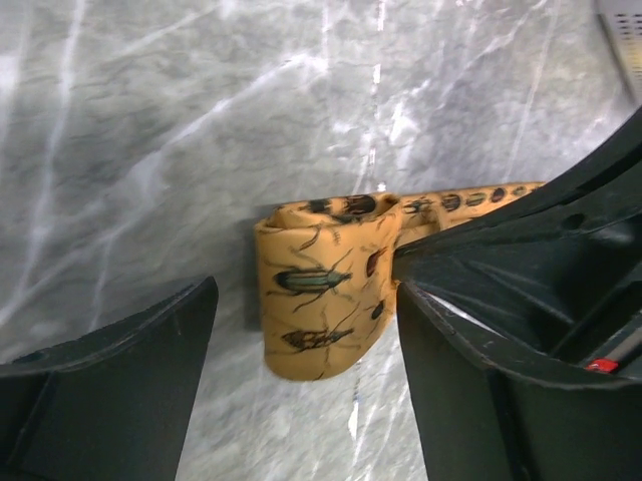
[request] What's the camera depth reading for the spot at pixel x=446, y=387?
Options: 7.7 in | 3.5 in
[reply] 3.5 in
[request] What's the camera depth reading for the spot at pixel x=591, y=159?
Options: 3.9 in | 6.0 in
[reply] 6.0 in
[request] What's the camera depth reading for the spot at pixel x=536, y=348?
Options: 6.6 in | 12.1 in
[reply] 6.6 in
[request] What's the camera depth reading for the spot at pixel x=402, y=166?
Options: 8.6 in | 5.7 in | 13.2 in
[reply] 8.6 in
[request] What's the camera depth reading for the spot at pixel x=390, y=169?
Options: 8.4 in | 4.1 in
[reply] 8.4 in
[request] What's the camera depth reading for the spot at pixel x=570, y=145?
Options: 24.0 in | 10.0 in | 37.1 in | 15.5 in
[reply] 15.5 in
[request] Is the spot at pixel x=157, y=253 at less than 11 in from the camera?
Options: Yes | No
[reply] Yes
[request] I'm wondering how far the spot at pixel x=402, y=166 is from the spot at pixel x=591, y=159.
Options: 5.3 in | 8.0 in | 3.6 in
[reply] 3.6 in
